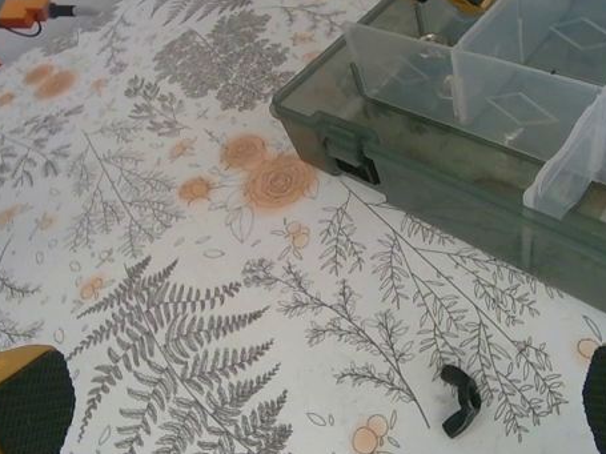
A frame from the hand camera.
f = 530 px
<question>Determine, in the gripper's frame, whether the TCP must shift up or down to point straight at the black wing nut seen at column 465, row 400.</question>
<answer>down</answer>
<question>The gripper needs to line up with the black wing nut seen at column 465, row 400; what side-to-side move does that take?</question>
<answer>right: 5.2 centimetres</answer>
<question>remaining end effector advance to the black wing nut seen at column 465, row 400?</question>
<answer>7.2 centimetres</answer>
